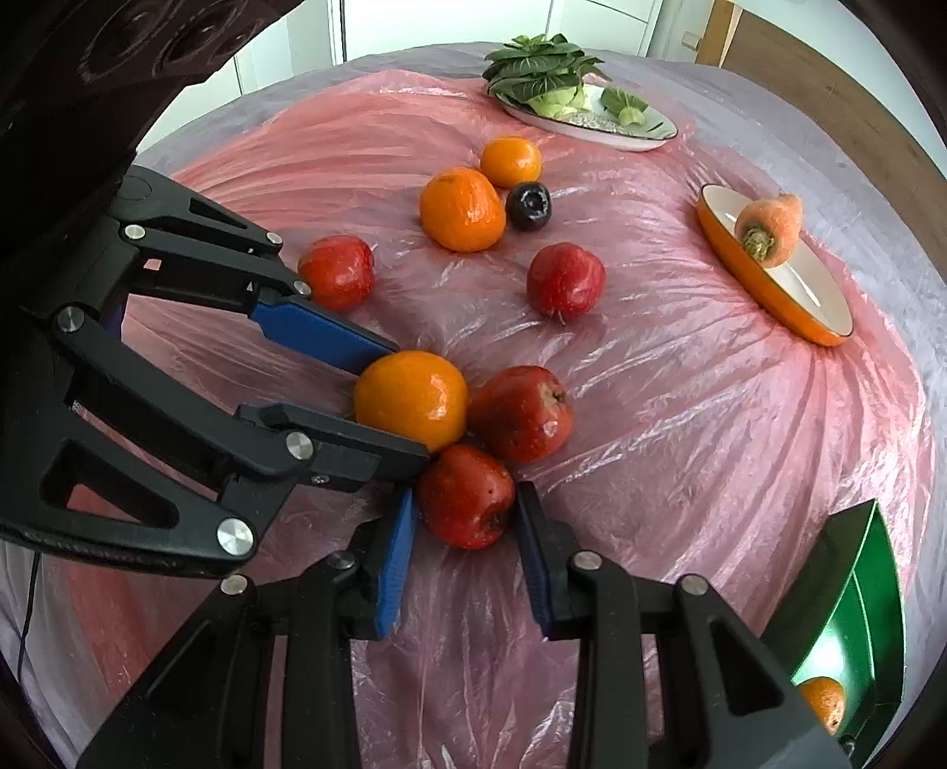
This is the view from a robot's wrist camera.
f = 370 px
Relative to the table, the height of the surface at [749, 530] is 0.0 inches.
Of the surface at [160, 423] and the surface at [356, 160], the surface at [160, 423] is higher.
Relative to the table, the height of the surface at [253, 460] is 2.0 inches.
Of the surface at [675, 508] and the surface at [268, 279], the surface at [268, 279] is higher.
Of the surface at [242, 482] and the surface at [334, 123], the surface at [334, 123] is lower.
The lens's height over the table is 4.4 inches.
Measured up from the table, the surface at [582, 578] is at 1.2 inches.
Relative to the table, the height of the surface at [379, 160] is 0.7 inches.
